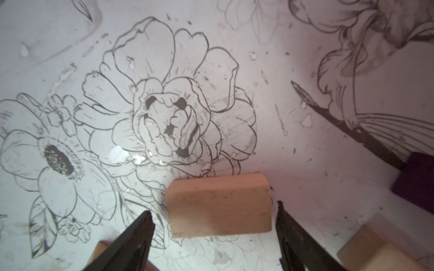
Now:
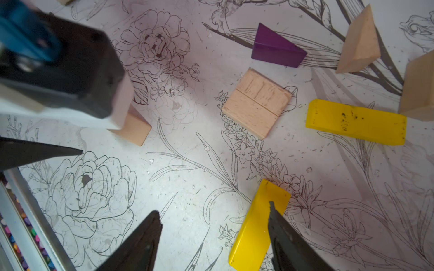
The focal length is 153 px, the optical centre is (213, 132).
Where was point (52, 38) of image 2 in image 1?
moved
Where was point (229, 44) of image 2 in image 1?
[348, 150]
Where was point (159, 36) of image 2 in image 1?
[182, 103]
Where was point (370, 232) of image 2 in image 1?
out of view
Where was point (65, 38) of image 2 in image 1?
moved
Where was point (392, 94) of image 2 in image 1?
out of view
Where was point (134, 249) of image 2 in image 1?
on the gripper
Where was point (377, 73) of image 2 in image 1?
out of view
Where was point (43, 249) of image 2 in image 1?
out of view
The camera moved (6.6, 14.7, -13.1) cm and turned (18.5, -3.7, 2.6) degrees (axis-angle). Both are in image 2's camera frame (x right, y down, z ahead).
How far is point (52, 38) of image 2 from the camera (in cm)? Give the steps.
Same point in image 1: it moved, so can't triangulate
Depth ≈ 6.9 cm
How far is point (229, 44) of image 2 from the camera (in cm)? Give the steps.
Same point in image 1: (348, 150)
Lens distortion: small, but non-square pixels can throw off triangulation
Depth ≈ 21.0 cm
